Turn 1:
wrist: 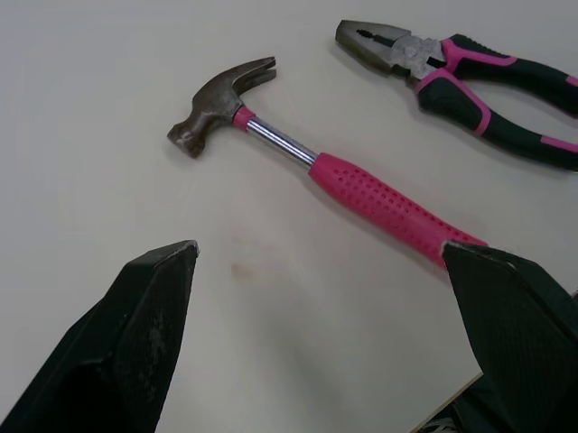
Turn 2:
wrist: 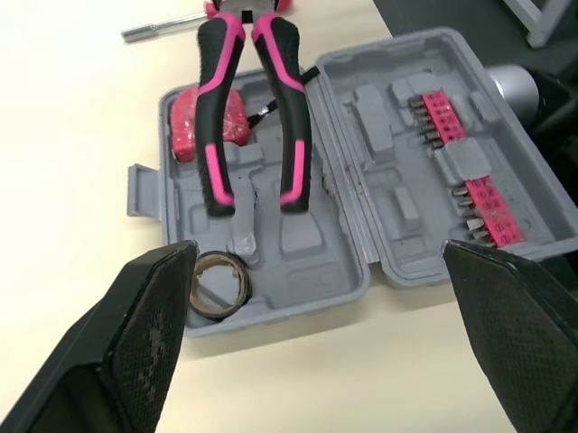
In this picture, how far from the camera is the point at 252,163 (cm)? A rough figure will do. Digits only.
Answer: 26
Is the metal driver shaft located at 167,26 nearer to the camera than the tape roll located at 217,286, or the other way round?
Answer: tape roll
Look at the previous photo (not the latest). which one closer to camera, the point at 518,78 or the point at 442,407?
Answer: point at 442,407
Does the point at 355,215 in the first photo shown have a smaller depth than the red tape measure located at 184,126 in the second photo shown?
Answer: yes
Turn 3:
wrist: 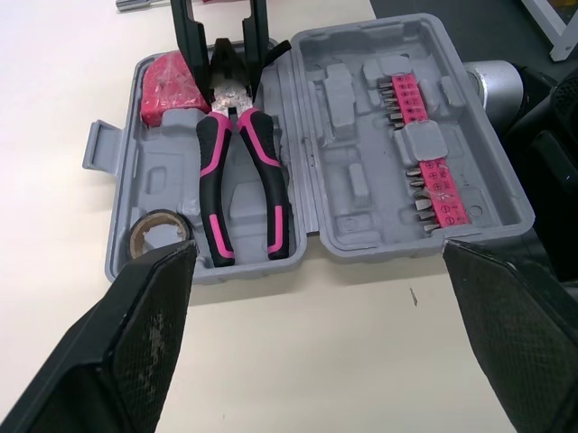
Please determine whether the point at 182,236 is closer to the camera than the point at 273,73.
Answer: yes
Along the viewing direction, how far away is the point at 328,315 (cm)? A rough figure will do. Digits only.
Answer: 20
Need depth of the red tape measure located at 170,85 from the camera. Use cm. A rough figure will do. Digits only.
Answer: 27
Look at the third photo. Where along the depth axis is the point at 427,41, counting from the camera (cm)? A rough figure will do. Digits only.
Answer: 28
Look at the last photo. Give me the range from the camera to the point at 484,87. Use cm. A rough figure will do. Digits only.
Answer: 33
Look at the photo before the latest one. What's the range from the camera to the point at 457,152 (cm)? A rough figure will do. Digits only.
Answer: 23
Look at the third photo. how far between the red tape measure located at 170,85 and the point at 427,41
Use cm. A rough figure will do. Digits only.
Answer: 20
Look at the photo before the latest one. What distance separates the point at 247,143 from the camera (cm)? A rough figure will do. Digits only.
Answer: 27
